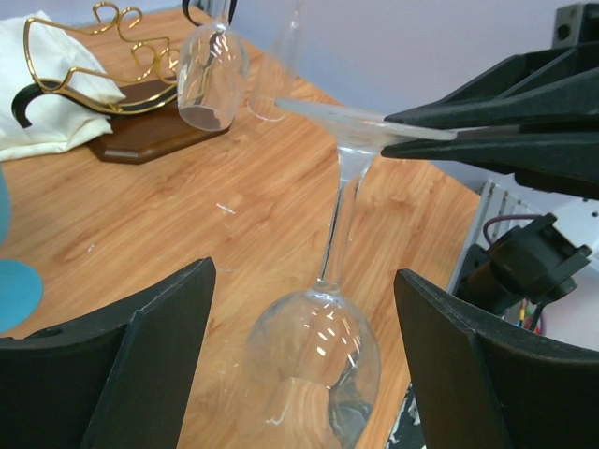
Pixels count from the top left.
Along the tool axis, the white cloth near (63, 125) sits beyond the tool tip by 28.1 cm.
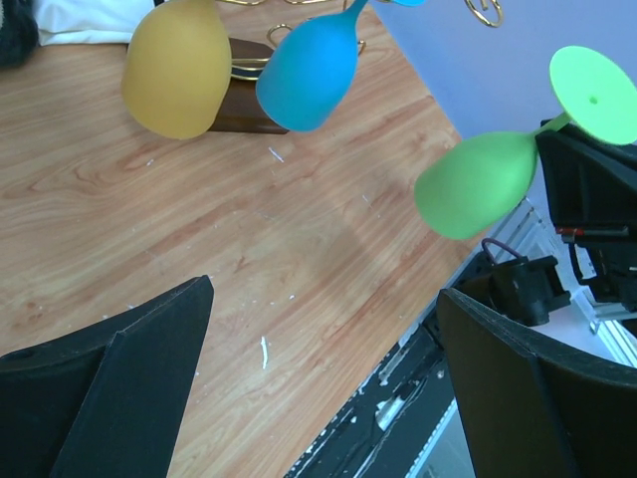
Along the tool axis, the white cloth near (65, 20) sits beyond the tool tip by 34.6 cm.
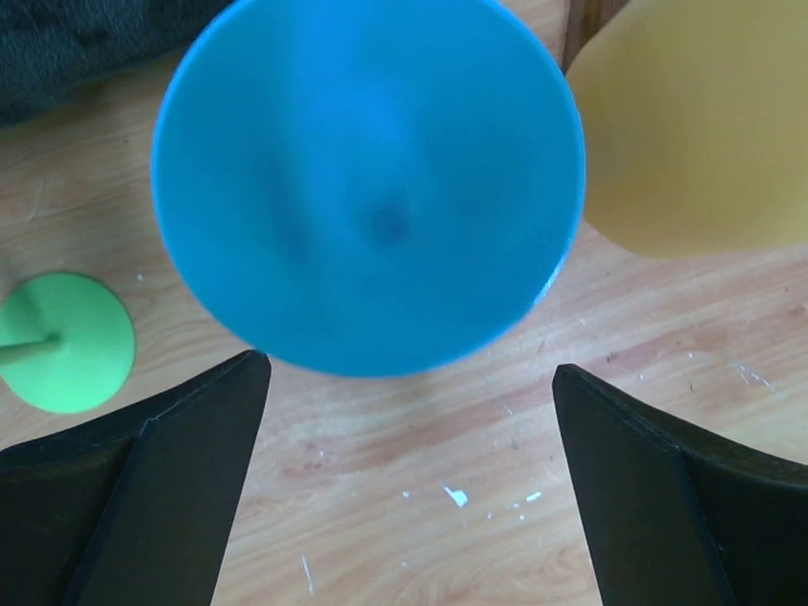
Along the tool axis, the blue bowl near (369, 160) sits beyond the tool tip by 4.3 cm.
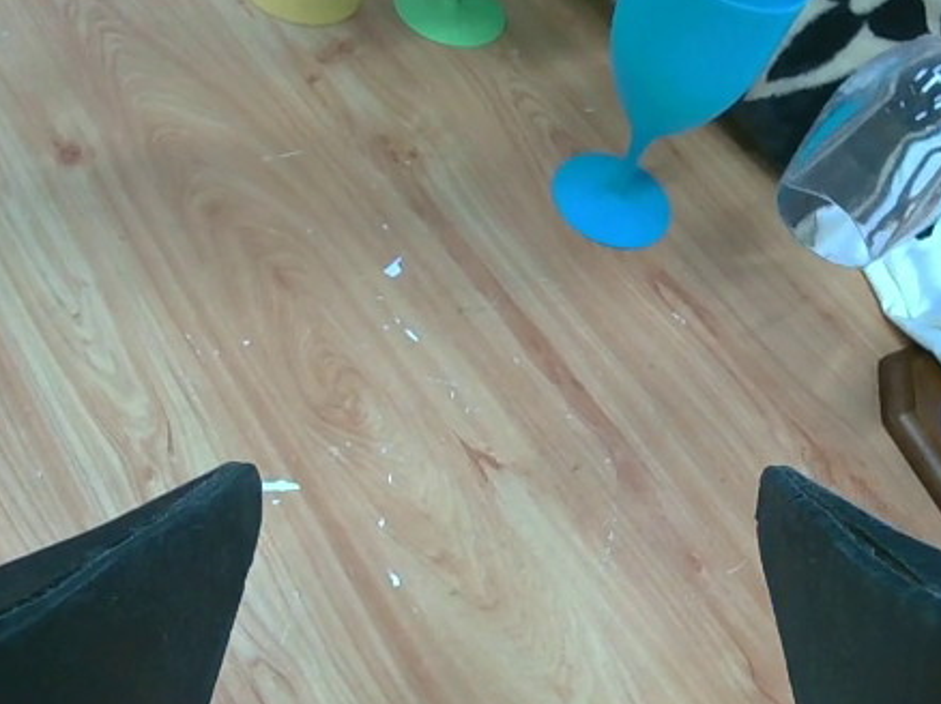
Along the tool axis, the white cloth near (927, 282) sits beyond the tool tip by 29.6 cm.
